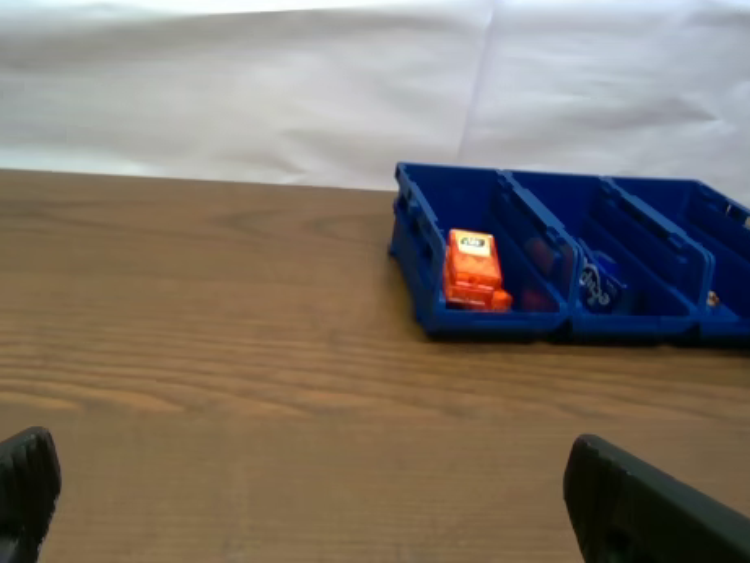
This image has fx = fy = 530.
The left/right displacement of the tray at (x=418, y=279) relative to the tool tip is 7 centimeters right.
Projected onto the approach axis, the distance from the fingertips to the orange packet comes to 30 centimeters.
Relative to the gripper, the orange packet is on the right.
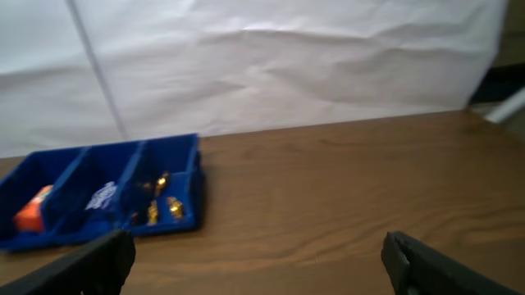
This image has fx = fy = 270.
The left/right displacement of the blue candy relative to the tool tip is 27 centimeters left.
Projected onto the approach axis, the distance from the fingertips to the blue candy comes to 28 centimeters.
